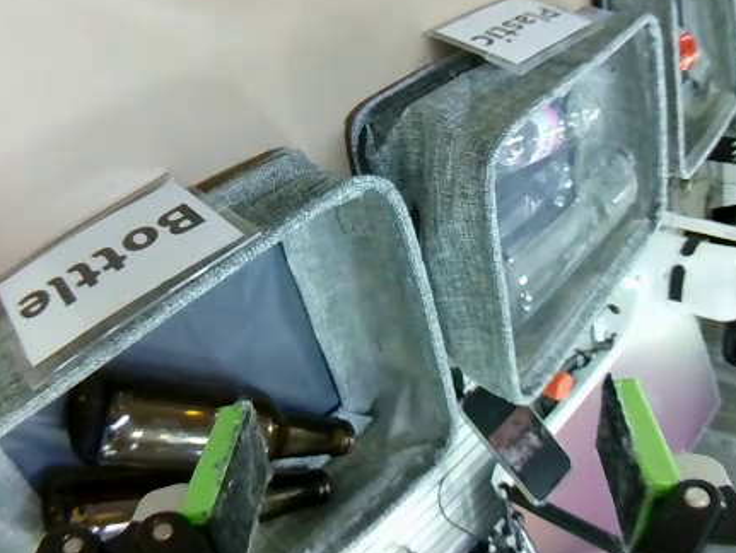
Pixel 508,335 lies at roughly 39.2 cm from the camera.
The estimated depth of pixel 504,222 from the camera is 52.4 cm.
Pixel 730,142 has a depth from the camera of 165.5 cm.
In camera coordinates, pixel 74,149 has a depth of 28.3 cm.
